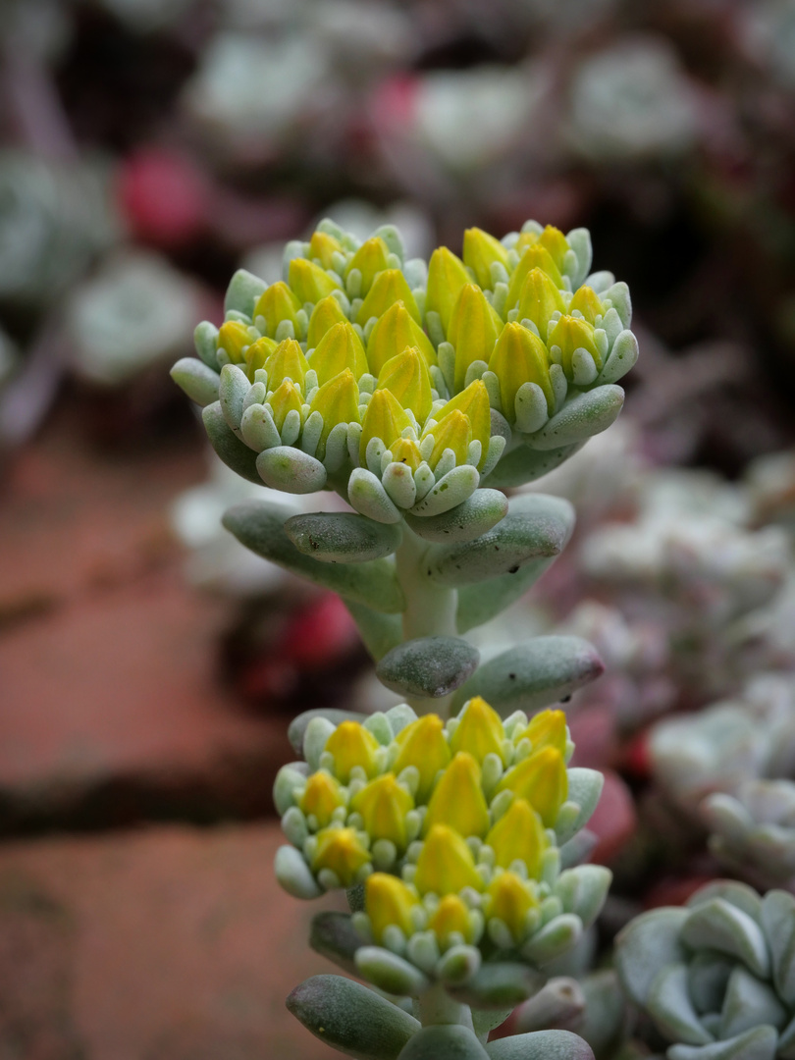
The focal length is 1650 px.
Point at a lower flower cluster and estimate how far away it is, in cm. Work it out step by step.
Pixel: (443, 839)
Endpoints: (275, 795), (609, 881)
Size in pixels = sqrt((609 - 275)^2 + (881 - 795)^2) = 345 px
Physical size ≈ 2.7 cm
Depth = focal length * physical size / size in pixels = 1650 * 2.7 / 345 = 12.9 cm
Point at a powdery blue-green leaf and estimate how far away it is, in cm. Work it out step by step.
Pixel: (329, 575)
Endpoints: (225, 514), (402, 606)
Size in pixels = sqrt((402 - 225)^2 + (606 - 514)^2) = 199 px
Physical size ≈ 1.9 cm
Depth = focal length * physical size / size in pixels = 1650 * 1.9 / 199 = 15.8 cm
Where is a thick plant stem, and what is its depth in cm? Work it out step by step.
Pixel: (424, 608)
Endpoints: (407, 527), (441, 715)
Size in pixels = sqrt((441 - 407)^2 + (715 - 527)^2) = 191 px
Physical size ≈ 1.8 cm
Depth = focal length * physical size / size in pixels = 1650 * 1.8 / 191 = 15.5 cm
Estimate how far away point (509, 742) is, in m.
0.134
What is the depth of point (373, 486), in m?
0.133
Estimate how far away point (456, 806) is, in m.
0.128
